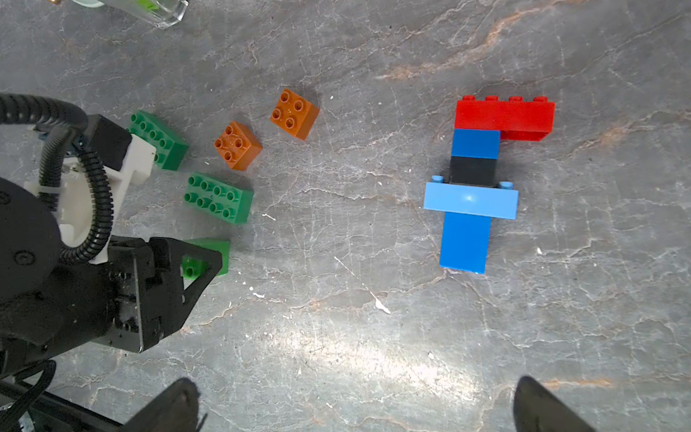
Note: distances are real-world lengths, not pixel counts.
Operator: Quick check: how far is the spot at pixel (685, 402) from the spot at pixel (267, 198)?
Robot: 35.6 centimetres.
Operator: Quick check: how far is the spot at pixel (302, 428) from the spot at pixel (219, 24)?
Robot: 38.8 centimetres.
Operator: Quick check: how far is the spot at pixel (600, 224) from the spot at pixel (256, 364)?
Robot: 32.1 centimetres.
